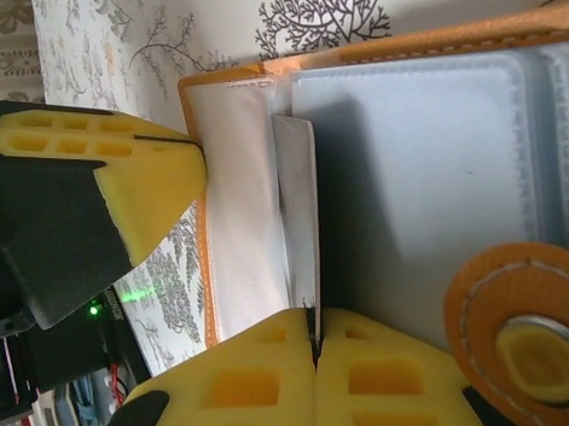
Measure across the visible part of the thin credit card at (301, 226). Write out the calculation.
Actual size ~ 4.6 cm
Edges: (291, 117), (315, 358)
Size in the image = sqrt((315 - 291)**2 + (358 - 117)**2) = 242 px
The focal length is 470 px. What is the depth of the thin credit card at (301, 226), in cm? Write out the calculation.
Distance from the camera = focal length * actual size / size in the image = 470 * 4.6 / 242 = 8.9 cm
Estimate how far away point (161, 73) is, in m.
0.19
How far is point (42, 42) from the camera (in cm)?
45.0
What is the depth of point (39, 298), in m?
0.14
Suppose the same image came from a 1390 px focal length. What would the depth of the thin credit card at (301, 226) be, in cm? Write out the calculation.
Distance from the camera = focal length * actual size / size in the image = 1390 * 4.6 / 242 = 26.4 cm
